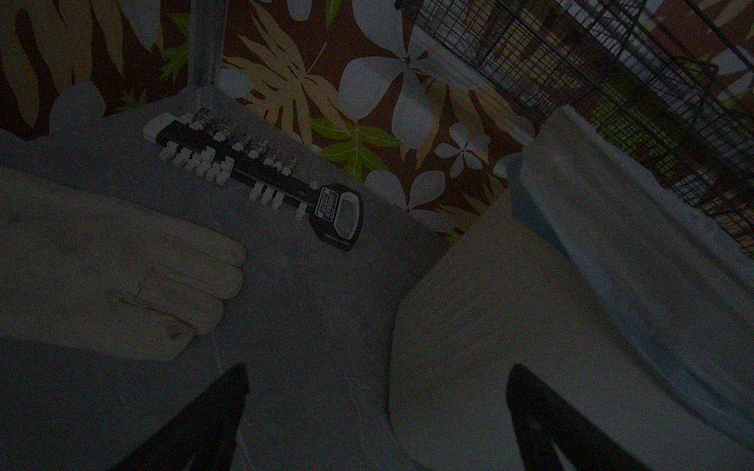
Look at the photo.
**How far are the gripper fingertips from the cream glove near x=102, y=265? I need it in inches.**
11.1 inches

